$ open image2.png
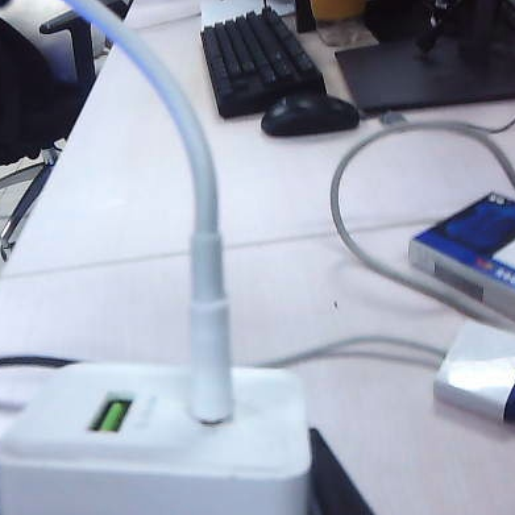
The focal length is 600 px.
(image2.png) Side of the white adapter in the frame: left.
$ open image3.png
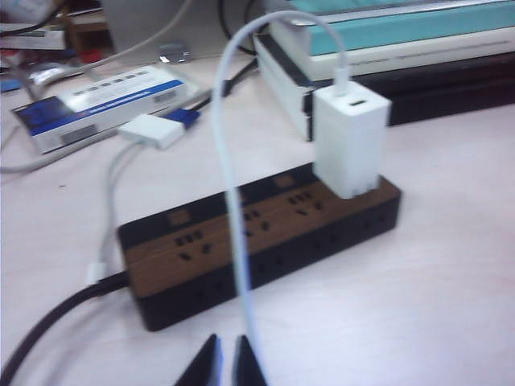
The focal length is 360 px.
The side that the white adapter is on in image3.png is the right.
